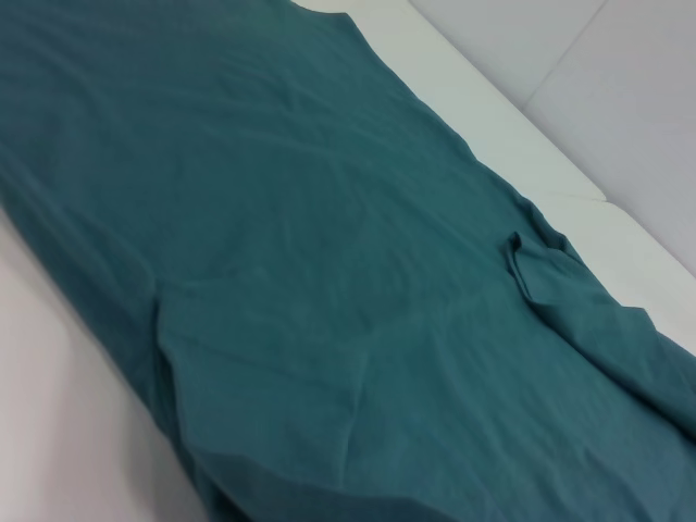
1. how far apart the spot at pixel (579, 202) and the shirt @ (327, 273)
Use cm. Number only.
51
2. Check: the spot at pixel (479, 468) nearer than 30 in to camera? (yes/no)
yes
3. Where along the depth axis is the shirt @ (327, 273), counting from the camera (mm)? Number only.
385
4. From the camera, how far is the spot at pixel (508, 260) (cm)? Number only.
53
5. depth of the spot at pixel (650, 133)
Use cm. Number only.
88
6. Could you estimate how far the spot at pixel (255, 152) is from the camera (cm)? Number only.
45
